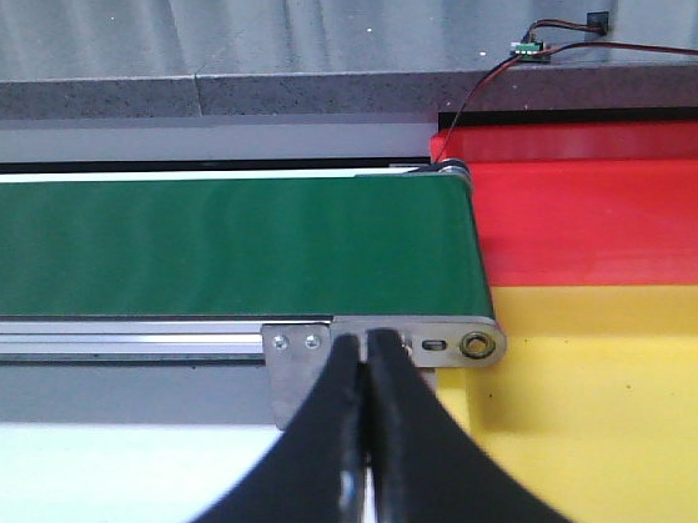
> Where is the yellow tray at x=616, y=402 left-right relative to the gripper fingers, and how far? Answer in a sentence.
With respect to the gripper tips, the lateral displacement of the yellow tray at x=616, y=402 is 12.9cm right.
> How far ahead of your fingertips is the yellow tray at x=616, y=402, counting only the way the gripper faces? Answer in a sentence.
Depth-wise, along the approach, the yellow tray at x=616, y=402 lies in front of the fingers by 17.2cm.
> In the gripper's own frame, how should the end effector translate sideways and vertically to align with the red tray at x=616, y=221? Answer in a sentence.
The sideways and vertical offset from the gripper's axis to the red tray at x=616, y=221 is 19.3cm right and 10.4cm down.
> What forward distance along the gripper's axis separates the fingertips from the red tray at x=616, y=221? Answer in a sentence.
In the pointing direction, the distance still to close between the jaws and the red tray at x=616, y=221 is 35.1cm.
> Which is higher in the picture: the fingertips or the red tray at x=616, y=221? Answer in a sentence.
In the picture, the red tray at x=616, y=221 appears higher than the fingertips.
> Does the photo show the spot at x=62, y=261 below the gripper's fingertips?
No.
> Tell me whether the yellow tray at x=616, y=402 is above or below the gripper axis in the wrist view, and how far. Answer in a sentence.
Looking through the wrist camera, the vertical separation between the gripper's forward line and the yellow tray at x=616, y=402 is 13.6cm down.
